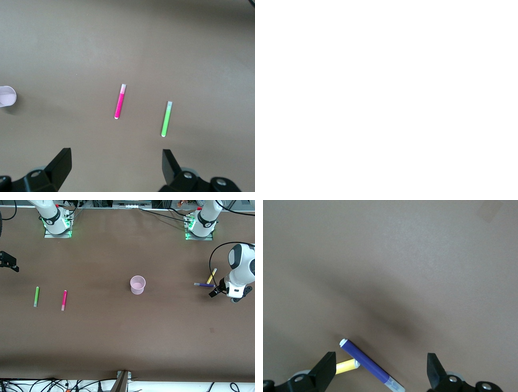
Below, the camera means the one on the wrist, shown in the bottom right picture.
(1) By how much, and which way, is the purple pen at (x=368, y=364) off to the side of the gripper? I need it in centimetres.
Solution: Left by 2.7 cm
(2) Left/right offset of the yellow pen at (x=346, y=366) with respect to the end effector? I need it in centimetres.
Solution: Left by 6.3 cm
